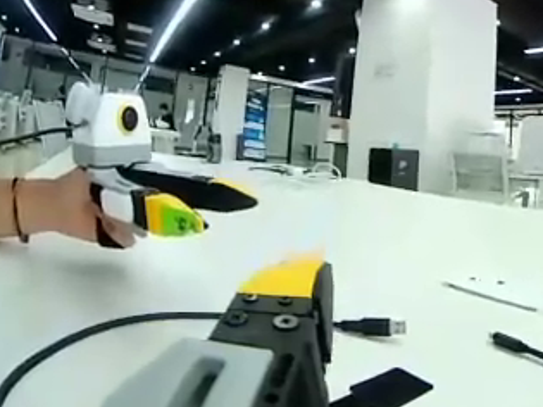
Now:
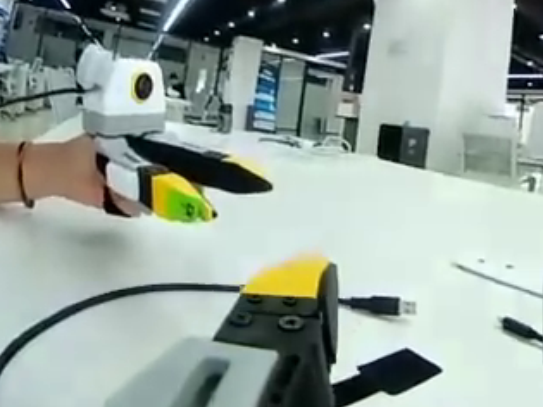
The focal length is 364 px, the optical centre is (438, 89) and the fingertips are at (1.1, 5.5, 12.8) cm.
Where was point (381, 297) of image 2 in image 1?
[371, 319]
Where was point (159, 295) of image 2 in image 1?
[157, 324]
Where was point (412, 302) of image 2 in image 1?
[402, 322]
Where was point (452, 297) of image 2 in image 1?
[443, 315]
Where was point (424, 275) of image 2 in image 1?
[415, 295]
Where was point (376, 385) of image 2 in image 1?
[368, 404]
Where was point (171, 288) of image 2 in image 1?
[169, 317]
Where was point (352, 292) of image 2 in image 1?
[342, 316]
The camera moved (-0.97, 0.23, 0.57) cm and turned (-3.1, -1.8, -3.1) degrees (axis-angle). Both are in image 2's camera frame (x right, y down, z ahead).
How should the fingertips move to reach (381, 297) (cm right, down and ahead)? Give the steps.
Match in image 1: (371, 319)
Lens distortion: too large to triangulate
Depth by eye ~ 24.7 cm
Right of the camera ~ -4.4 cm
Down from the camera ~ 16.2 cm
Offset = (right, down, depth) - fingertips = (-4.4, 16.2, 24.7) - (1.1, 5.5, 12.8) = (-5.5, 10.7, 11.9) cm
If I closed now, would that point be between the fingertips? no
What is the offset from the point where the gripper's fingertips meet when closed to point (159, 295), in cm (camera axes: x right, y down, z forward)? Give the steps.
Match in image 1: (157, 324)
Lens distortion: too large to triangulate
Depth by eye ~ 17.3 cm
Right of the camera ~ -20.3 cm
Down from the camera ~ 15.0 cm
Offset = (right, down, depth) - fingertips = (-20.3, 15.0, 17.3) - (1.1, 5.5, 12.8) = (-21.4, 9.5, 4.5) cm
If I closed now, would that point be between the fingertips? no
